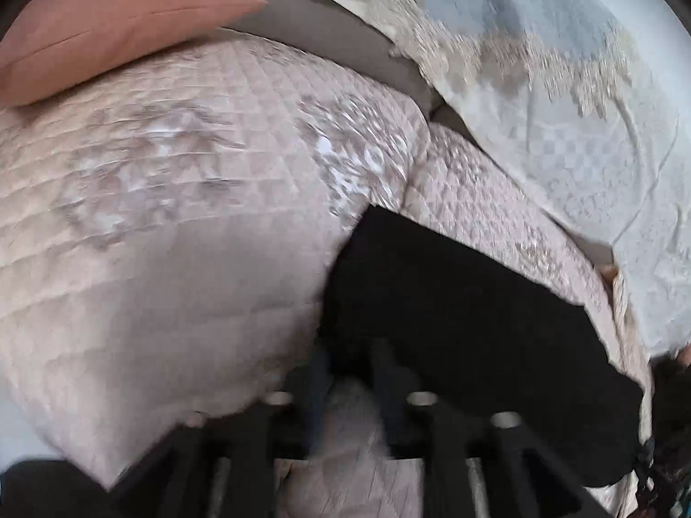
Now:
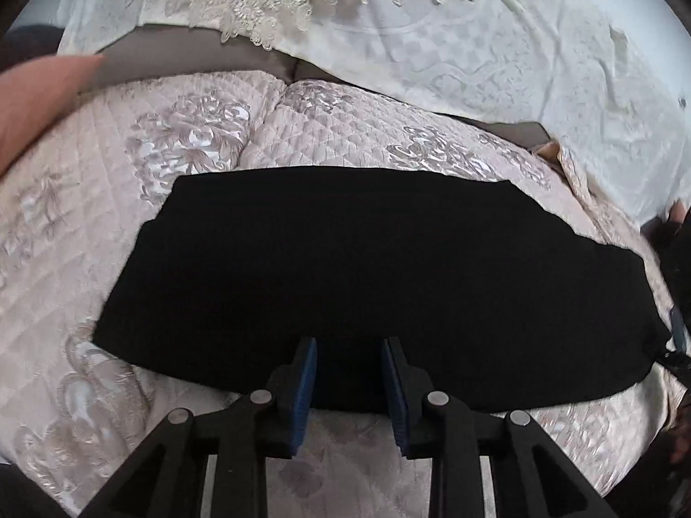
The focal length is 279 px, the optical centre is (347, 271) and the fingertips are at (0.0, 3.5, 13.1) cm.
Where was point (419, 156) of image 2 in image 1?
[533, 261]
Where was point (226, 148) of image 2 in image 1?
[396, 183]
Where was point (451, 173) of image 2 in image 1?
[550, 286]
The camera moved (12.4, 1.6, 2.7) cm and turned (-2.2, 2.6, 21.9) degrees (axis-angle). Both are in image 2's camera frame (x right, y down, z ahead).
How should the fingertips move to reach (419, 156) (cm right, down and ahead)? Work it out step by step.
Same point in image 1: (533, 261)
Lens distortion: too large to triangulate
Depth by eye ≈ 28.3 cm
Right of the camera ≈ 8.0 cm
Down from the camera ≈ -12.7 cm
From the fingertips = (right, down, depth) - fingertips = (8.0, -12.7, 28.3) - (0.0, 3.5, 13.1) = (8.0, -16.2, 15.2) cm
Is that point where the fingertips would close? no
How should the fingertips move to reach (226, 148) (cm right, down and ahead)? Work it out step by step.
Same point in image 1: (396, 183)
Lens distortion: too large to triangulate
Depth by eye ≈ 24.9 cm
Right of the camera ≈ -12.5 cm
Down from the camera ≈ -12.8 cm
From the fingertips = (right, down, depth) - fingertips = (-12.5, -12.8, 24.9) - (0.0, 3.5, 13.1) = (-12.5, -16.3, 11.8) cm
Is that point where the fingertips would close? no
